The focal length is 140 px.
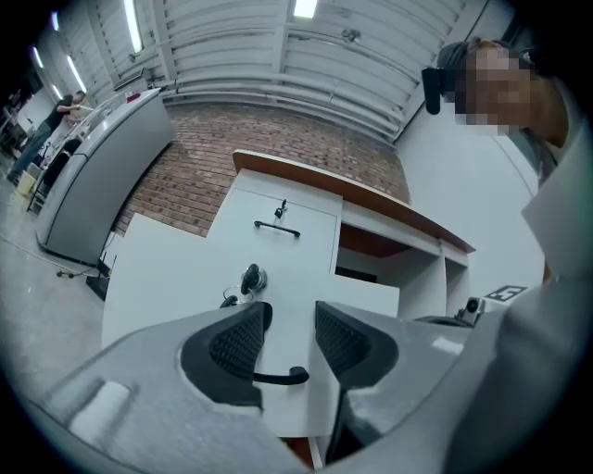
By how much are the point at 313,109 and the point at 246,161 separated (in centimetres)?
192.9

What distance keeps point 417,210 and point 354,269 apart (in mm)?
502

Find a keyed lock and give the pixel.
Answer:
[251,277]

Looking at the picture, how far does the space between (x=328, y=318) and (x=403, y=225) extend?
533 millimetres

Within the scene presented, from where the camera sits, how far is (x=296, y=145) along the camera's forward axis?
1.264 metres

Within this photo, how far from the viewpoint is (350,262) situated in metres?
0.786

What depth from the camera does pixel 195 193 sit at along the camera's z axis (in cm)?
94.5

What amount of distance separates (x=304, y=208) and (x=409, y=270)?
644 mm

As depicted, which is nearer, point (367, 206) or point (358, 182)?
point (358, 182)

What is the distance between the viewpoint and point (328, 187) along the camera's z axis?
399 millimetres

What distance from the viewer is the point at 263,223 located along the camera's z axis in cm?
33.0

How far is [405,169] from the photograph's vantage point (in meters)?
1.449

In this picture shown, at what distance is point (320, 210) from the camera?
38.4cm

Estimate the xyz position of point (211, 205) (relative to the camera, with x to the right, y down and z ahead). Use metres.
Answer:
(-0.584, -0.203, 0.927)

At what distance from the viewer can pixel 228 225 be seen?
33.1cm

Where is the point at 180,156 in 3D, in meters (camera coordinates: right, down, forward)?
(-1.095, -0.755, 1.050)

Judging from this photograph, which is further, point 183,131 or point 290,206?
point 183,131
